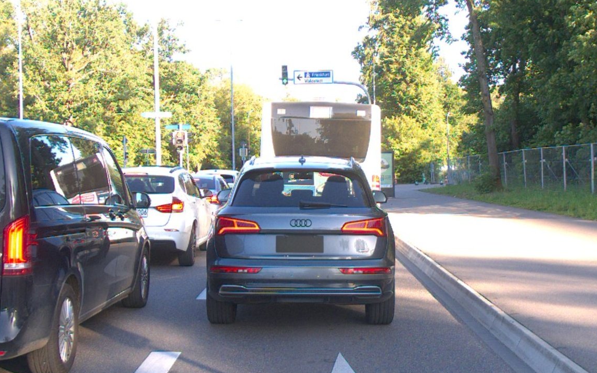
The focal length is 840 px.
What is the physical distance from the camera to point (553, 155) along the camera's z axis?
3942 centimetres

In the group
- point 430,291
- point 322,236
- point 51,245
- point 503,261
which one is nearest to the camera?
point 51,245

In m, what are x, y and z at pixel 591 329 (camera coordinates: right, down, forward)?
(2.49, 1.16, 7.08)

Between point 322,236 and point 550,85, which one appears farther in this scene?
point 550,85

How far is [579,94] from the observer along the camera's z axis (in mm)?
34704

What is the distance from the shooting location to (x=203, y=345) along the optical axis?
25.0 ft

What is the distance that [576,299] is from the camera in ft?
28.3

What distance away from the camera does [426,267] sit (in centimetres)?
1329

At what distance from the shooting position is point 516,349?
729 cm

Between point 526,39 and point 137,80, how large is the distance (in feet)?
118

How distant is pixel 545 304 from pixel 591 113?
1059 inches

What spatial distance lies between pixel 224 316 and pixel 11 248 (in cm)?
309

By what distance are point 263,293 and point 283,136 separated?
9.73m

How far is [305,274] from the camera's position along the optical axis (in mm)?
7610

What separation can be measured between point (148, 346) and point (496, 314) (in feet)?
11.2

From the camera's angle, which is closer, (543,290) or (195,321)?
(195,321)

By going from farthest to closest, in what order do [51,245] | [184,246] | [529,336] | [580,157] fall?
[580,157] > [184,246] > [529,336] > [51,245]

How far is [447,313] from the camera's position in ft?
30.1

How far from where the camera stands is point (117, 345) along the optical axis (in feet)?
24.5

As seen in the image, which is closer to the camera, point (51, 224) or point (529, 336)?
point (51, 224)

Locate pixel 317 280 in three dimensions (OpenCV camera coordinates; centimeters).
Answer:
(17, 80, 761)

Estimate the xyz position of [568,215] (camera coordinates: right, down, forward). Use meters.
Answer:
(7.08, 0.73, 21.89)

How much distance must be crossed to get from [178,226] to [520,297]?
5.87 metres
